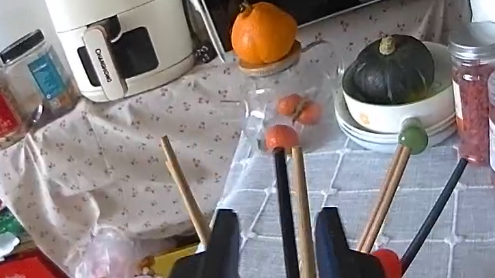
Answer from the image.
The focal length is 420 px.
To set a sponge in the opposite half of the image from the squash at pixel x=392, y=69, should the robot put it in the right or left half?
left
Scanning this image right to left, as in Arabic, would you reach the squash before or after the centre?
before
